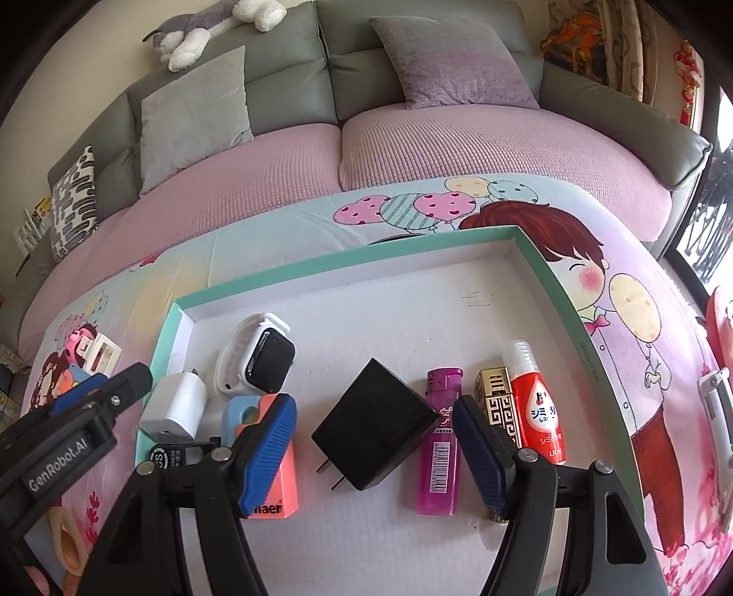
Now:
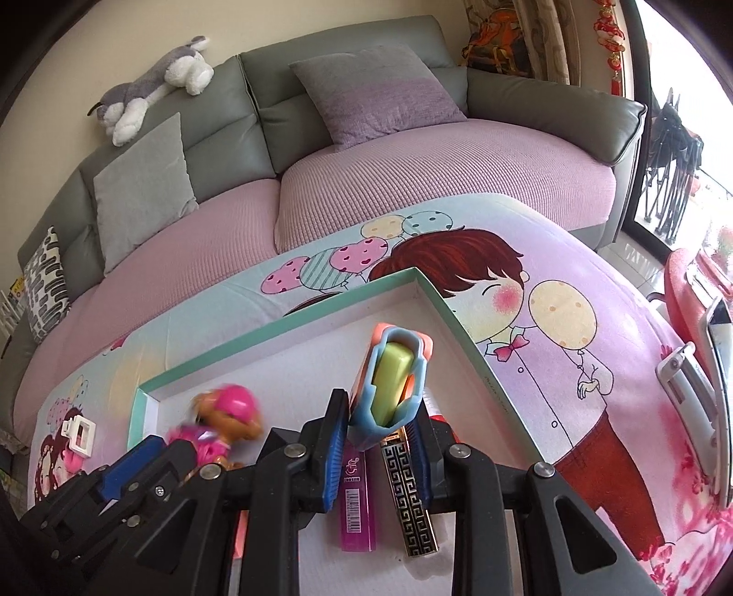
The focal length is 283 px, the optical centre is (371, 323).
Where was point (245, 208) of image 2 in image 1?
[307, 146]
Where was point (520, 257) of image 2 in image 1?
[601, 246]
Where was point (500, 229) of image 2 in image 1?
[581, 216]
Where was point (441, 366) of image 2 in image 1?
[533, 327]
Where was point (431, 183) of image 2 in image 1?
[506, 158]
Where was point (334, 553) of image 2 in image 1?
[403, 515]
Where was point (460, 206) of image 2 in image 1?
[542, 185]
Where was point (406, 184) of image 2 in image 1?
[485, 152]
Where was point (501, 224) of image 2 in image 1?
[581, 212]
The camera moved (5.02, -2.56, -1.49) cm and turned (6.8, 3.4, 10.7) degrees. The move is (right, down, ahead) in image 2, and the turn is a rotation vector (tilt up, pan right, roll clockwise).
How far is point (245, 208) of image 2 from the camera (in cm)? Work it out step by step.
Match in image 1: (307, 146)
Lens distortion: too large to triangulate
Depth ≈ 54.5 cm
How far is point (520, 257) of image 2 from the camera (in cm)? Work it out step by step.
Match in image 1: (601, 246)
Lens distortion: too large to triangulate
Depth ≈ 22.9 cm
